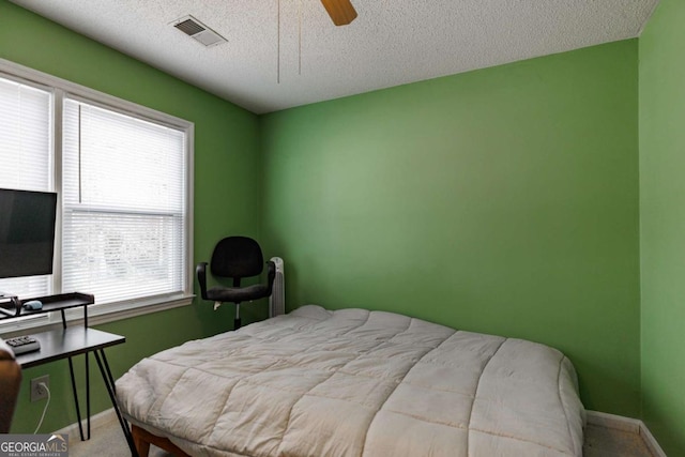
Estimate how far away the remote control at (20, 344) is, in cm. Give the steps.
Edge pixels: (10, 348), (39, 341)
True size across the view: about 14.1 cm
Apparent size = sqrt((39 - 10)^2 + (348 - 341)^2) = 30 px
Focal length: about 360 px
Distance from the camera = focal length * true size / apparent size = 360 * 14.1 / 30 = 169.2 cm
